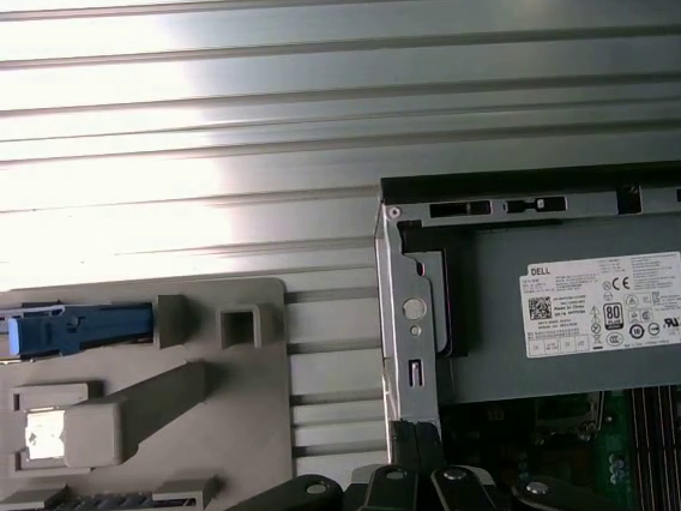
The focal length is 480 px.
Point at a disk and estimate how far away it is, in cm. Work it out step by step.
Pixel: (79, 329)
Endpoints: (78, 305), (83, 349)
Size in pixels = sqrt((83 - 78)^2 + (349 - 305)^2) = 44 px
Physical size: about 2.4 cm
Depth = focal length * physical size / size in pixels = 480 * 2.4 / 44 = 26.2 cm
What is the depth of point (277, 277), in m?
0.371
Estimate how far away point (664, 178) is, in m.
0.211
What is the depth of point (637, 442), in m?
0.352
